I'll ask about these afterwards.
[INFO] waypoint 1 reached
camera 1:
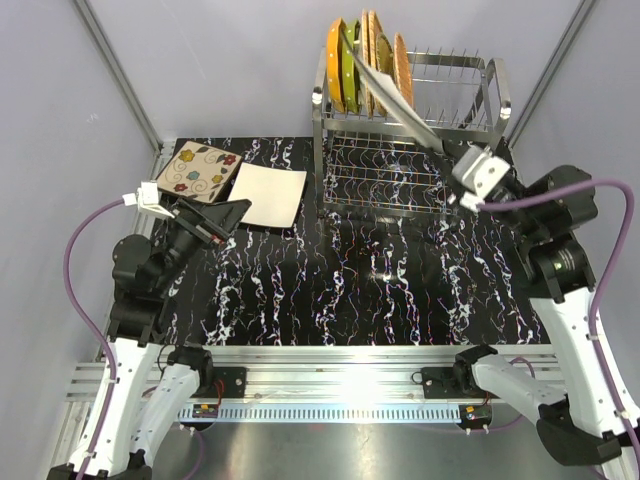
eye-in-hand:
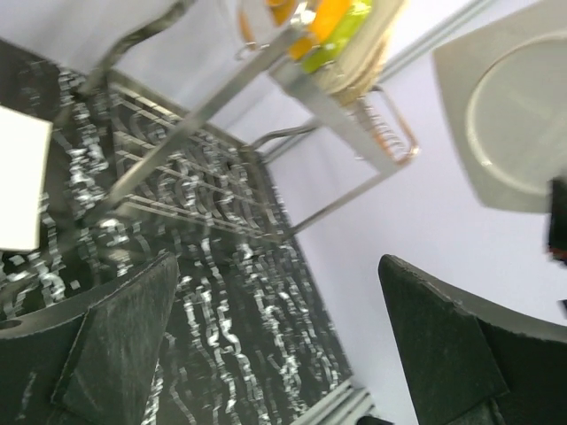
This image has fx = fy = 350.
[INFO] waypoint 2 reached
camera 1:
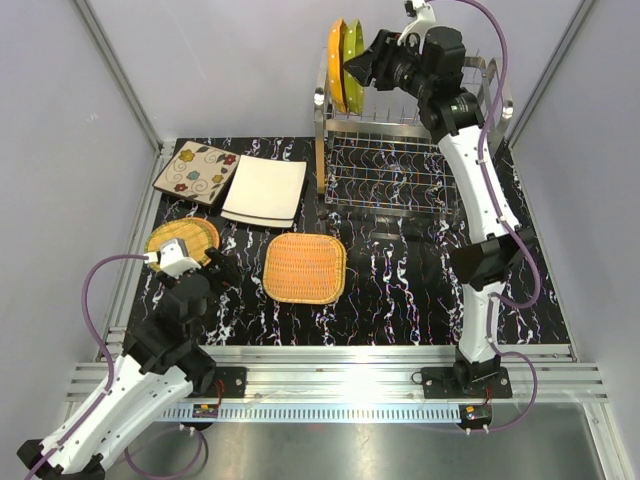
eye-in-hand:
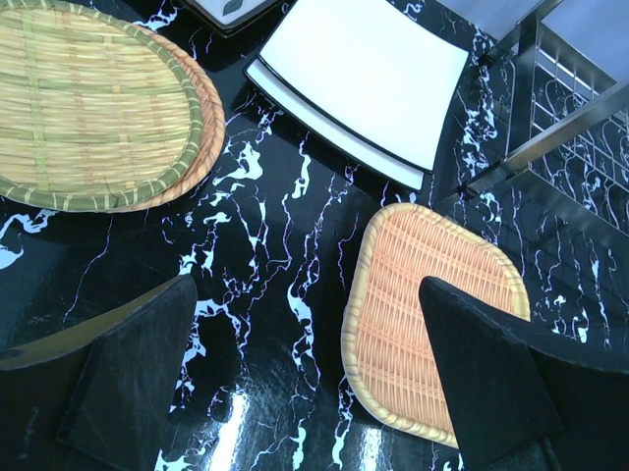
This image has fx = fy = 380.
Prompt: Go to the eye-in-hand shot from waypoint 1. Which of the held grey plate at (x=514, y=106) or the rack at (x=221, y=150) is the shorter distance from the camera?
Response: the held grey plate

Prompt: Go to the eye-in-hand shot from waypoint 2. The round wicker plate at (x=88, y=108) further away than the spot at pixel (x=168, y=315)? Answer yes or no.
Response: yes

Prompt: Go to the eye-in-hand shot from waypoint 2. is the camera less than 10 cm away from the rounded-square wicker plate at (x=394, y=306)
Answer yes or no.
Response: no

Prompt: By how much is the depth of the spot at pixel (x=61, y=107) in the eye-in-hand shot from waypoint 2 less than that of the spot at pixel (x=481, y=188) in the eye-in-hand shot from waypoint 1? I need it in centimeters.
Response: 13.8 cm

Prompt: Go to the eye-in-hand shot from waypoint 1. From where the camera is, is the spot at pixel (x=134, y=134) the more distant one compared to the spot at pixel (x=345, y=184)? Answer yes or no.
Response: no

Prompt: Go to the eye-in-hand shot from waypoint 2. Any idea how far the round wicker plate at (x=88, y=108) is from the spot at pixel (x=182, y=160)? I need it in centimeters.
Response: approx. 8.1 cm

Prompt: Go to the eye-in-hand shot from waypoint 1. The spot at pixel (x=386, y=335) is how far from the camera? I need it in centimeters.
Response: approx. 87.5 cm

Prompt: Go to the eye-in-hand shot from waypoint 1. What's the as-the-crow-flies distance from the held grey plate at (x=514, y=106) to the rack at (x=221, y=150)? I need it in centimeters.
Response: approx. 64.5 cm

